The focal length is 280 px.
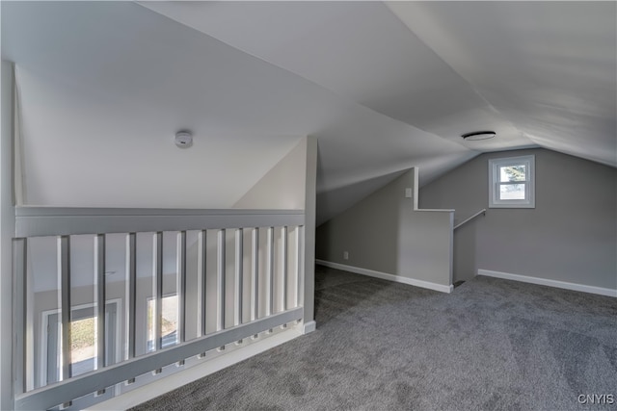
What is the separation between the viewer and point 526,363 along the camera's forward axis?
1968 mm

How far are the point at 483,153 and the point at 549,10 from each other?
4295 millimetres

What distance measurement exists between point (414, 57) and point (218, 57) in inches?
43.7

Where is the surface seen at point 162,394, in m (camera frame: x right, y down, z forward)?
(-0.84, 1.09, 1.62)

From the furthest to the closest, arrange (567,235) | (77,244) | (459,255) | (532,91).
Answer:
1. (459,255)
2. (567,235)
3. (77,244)
4. (532,91)

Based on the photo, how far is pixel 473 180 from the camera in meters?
4.71

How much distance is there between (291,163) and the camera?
2.55 metres

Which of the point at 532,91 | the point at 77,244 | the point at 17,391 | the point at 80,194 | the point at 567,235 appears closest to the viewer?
the point at 17,391

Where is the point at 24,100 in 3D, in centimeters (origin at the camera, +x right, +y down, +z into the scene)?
(-139, -51, 138)

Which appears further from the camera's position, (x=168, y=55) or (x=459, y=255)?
(x=459, y=255)

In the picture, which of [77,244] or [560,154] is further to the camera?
[560,154]

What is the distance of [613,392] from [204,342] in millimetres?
2498

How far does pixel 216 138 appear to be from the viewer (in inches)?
82.4

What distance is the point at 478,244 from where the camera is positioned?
4668mm

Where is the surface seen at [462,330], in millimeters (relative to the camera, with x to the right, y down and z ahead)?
(1351, 1101, 2482)

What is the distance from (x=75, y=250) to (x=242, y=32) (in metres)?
2.53

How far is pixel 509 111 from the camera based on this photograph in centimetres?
228

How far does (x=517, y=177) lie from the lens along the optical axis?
171 inches

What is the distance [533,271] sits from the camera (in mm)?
4145

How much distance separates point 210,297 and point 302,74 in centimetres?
259

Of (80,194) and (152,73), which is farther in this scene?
(80,194)

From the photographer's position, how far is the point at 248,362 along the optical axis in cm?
197

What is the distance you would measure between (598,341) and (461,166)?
3.11 meters
